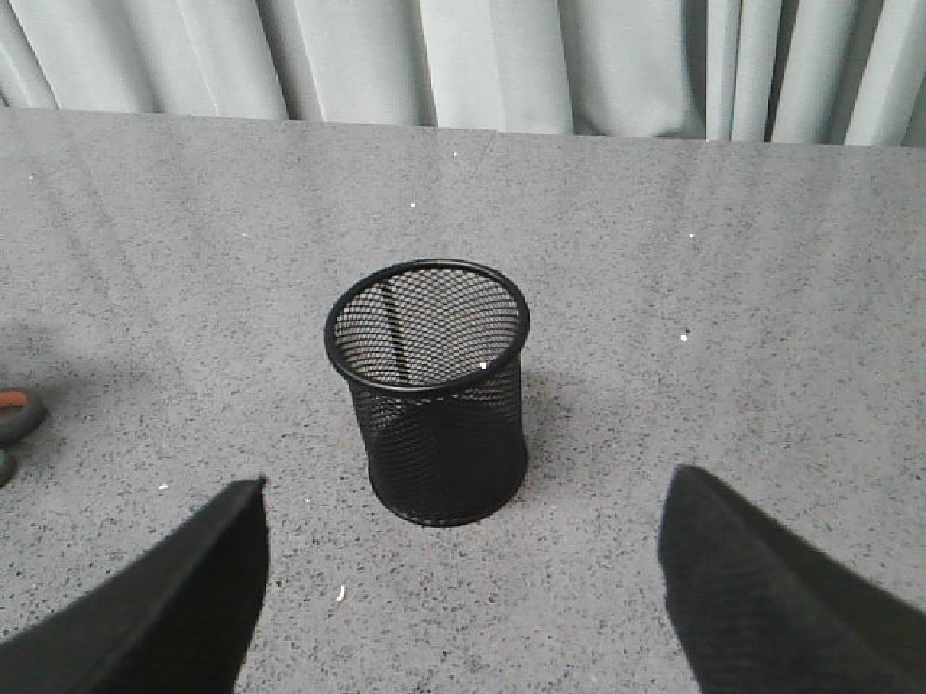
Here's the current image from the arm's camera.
The Euclidean distance from the gripper fingertips to the scissors is 38.2 centimeters.
